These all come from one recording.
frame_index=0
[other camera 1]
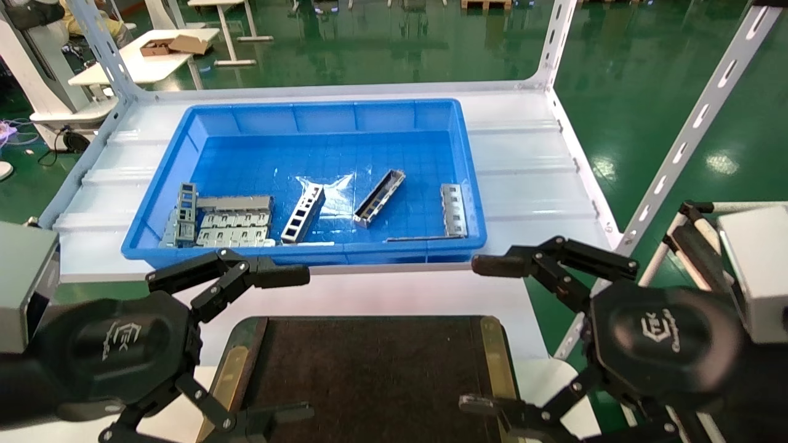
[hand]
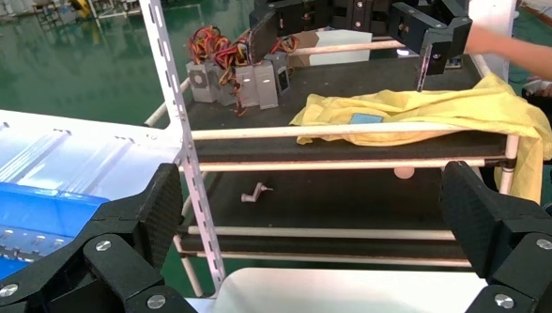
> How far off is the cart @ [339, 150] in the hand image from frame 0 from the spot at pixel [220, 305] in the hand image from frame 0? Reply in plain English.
About 0.61 m.
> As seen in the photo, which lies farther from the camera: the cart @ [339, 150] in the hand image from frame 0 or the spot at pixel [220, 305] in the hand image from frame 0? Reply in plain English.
The cart @ [339, 150] in the hand image from frame 0 sits farther back.
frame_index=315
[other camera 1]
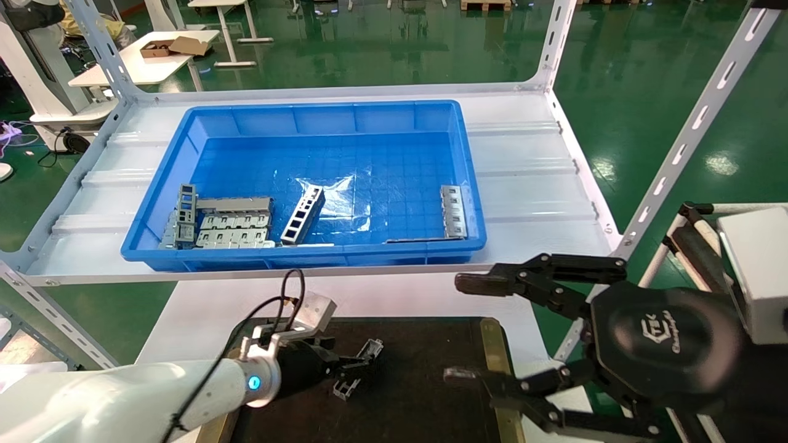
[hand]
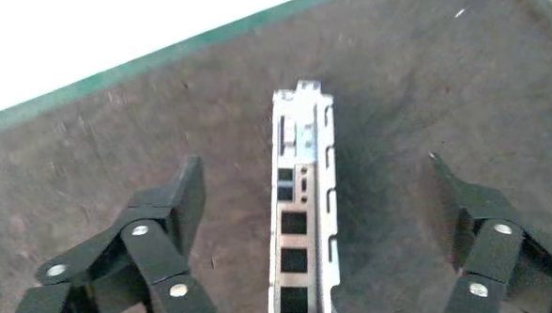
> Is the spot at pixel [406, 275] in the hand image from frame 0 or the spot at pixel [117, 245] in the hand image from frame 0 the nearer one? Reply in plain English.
The spot at pixel [117, 245] in the hand image from frame 0 sits closer.
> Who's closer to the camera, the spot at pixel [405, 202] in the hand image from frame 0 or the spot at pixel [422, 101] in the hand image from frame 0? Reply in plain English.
The nearer one is the spot at pixel [422, 101] in the hand image from frame 0.
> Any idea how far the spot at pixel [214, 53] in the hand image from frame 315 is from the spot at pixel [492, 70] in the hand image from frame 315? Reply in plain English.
It comes to 0.19 m.
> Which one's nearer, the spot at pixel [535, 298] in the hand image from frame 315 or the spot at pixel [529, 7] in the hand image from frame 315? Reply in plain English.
The nearer one is the spot at pixel [535, 298] in the hand image from frame 315.
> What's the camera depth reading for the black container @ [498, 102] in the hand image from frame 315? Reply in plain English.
Depth: 0.28 m.
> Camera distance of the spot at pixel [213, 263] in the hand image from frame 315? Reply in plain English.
0.22 m.
